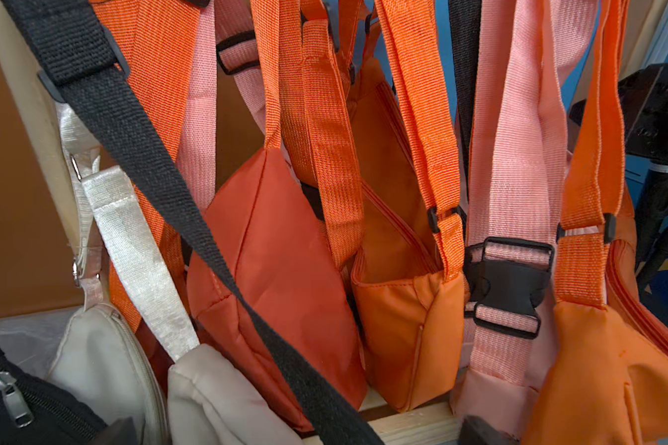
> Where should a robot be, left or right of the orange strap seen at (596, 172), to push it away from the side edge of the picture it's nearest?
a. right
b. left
a
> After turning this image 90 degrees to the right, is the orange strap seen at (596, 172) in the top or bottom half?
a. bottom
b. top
a
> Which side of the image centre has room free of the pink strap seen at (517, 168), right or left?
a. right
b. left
b
